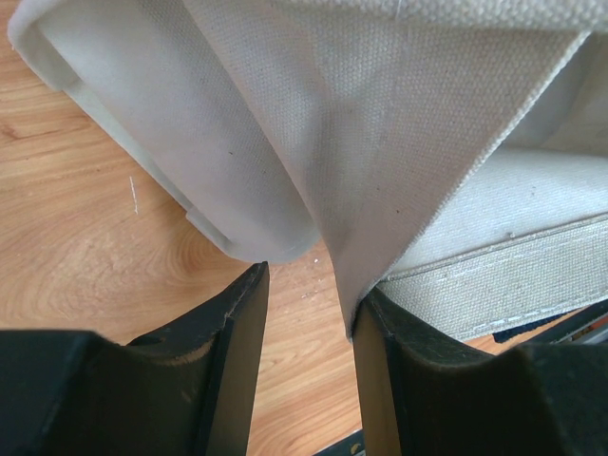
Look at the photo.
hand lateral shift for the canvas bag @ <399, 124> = Right 0.021 m.
